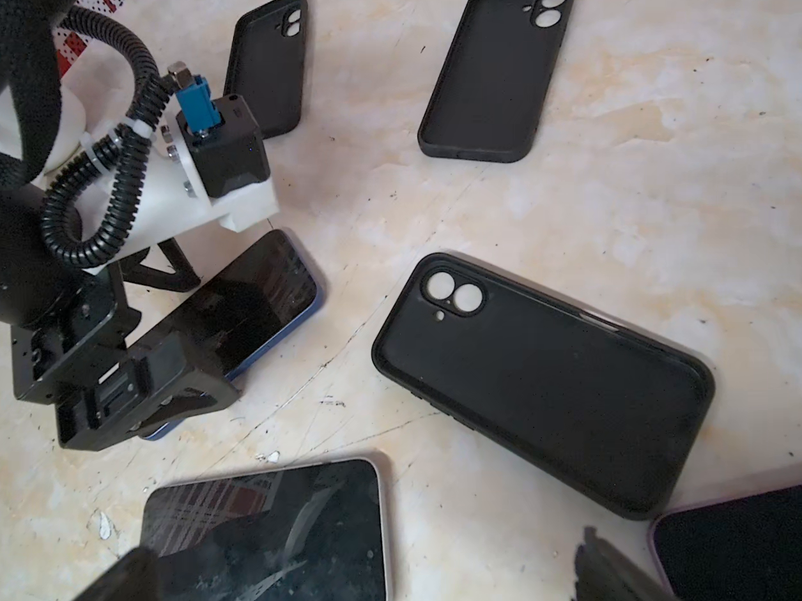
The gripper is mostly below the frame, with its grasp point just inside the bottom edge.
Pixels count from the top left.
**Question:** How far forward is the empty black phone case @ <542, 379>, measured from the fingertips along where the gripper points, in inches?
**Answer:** 4.7 in

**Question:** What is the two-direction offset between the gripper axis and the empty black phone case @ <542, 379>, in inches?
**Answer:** right: 3.5 in, then down: 1.1 in

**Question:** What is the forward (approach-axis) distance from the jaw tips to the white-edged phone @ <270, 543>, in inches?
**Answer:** 3.5 in

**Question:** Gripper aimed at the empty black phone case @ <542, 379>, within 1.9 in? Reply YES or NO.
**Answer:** NO

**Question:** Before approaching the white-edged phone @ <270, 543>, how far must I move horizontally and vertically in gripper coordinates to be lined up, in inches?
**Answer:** left: 1.9 in, then down: 4.0 in

